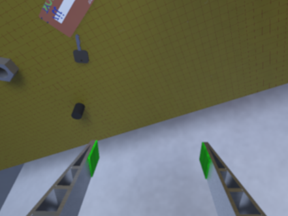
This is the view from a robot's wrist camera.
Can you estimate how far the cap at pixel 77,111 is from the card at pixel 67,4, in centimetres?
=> 21.5 centimetres
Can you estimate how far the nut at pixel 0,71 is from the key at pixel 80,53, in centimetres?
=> 16.2 centimetres
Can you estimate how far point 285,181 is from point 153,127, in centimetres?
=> 43.1 centimetres
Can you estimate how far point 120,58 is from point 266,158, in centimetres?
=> 46.1 centimetres
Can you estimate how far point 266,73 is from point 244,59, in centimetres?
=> 7.0 centimetres
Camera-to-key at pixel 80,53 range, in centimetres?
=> 33.0 centimetres
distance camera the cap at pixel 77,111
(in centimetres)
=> 40.7 centimetres
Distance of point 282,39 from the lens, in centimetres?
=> 31.2 centimetres
